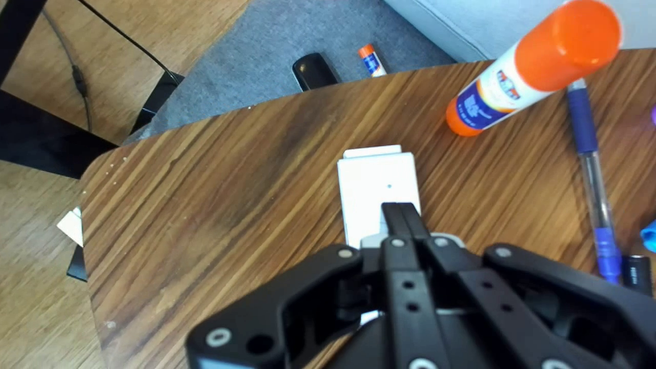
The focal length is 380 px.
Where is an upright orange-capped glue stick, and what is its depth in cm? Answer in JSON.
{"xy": [491, 97], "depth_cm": 18.1}
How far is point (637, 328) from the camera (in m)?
0.09
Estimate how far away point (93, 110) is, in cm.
118.9
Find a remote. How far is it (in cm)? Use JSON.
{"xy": [373, 180], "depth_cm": 21.0}
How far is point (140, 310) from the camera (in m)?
0.21
